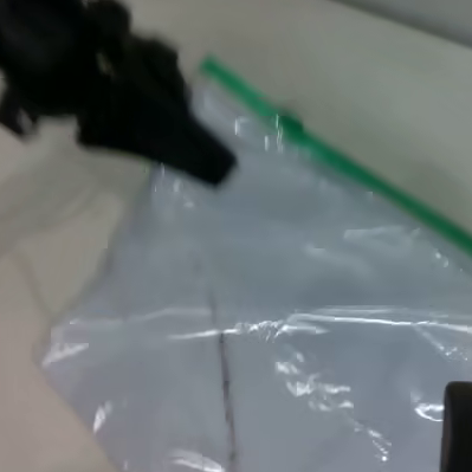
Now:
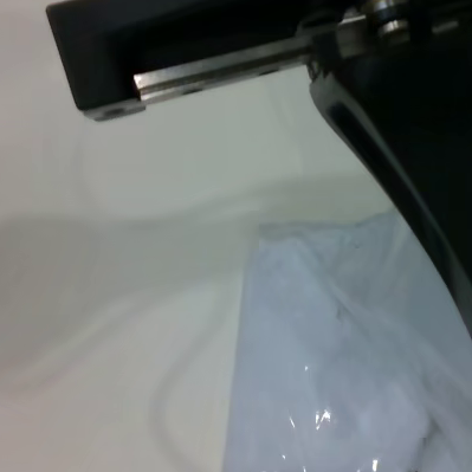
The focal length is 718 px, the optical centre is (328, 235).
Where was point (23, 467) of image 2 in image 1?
out of view
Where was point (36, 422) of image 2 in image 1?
out of view
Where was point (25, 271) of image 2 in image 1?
out of view
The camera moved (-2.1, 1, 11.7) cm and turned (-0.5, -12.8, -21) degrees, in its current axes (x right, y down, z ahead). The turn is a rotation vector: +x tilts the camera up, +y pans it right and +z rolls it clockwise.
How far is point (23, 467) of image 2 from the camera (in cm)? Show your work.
Same point in image 1: out of view, so can't triangulate
Depth ~ 34.0 cm
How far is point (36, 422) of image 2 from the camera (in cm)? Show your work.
Same point in image 1: out of view, so can't triangulate
Depth ~ 35.3 cm
